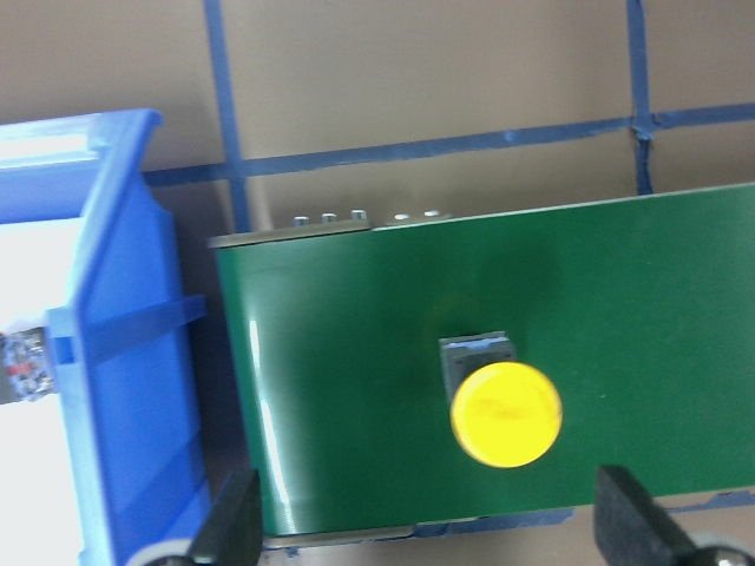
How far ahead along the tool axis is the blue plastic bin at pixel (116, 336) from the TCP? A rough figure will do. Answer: 7 centimetres
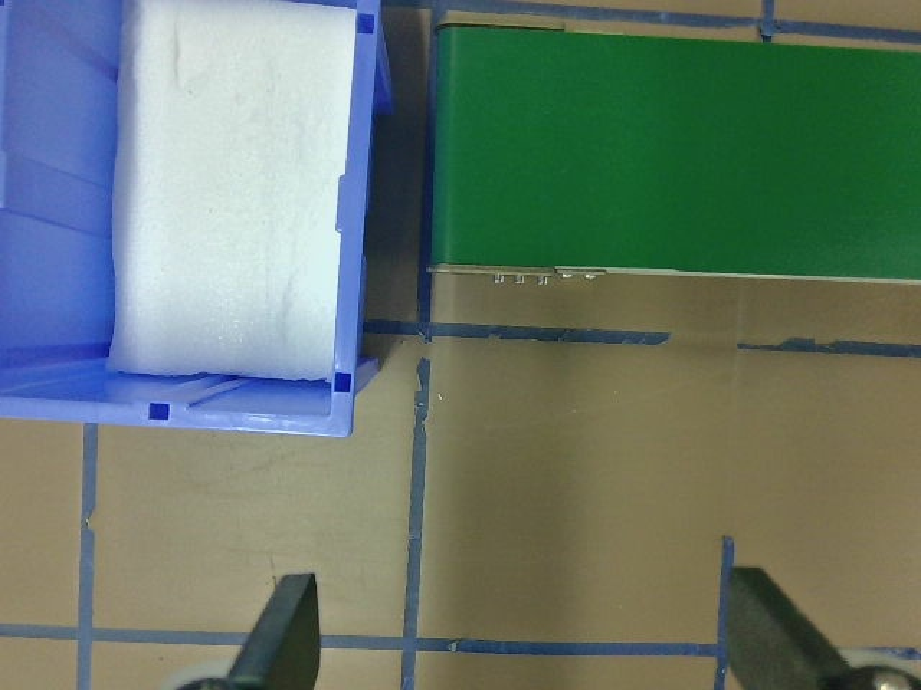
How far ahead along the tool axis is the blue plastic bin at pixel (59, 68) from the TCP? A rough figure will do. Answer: 25 centimetres
